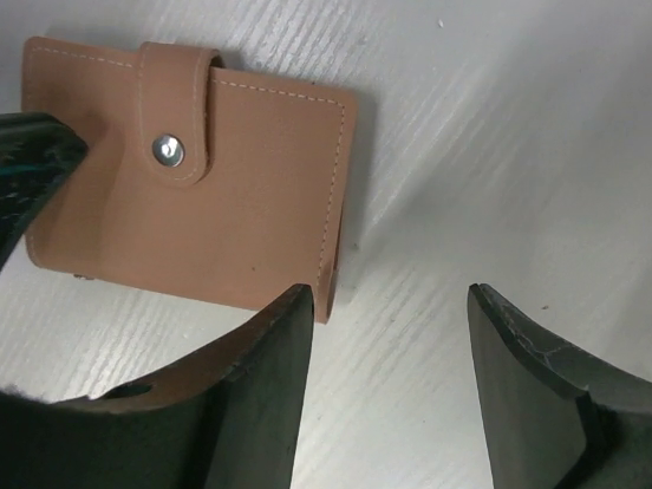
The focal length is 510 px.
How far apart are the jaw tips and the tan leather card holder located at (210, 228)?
6.1 centimeters
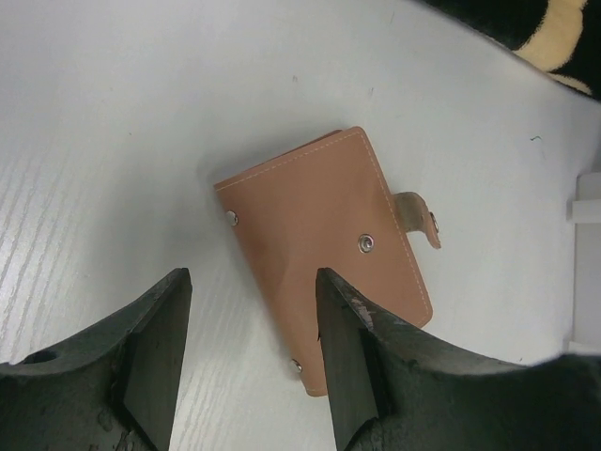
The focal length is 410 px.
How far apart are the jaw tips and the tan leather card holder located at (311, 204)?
4.7 centimeters
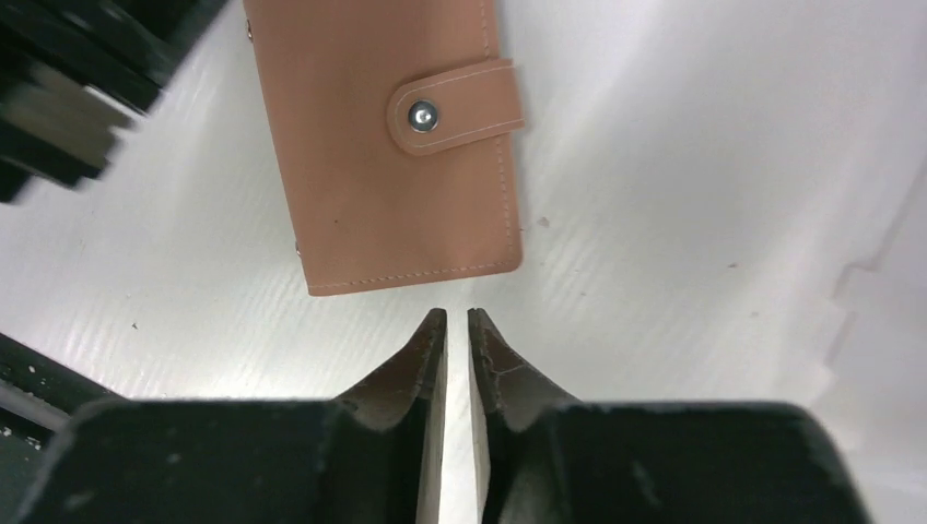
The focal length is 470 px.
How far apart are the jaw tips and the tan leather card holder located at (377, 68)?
8.1 centimeters
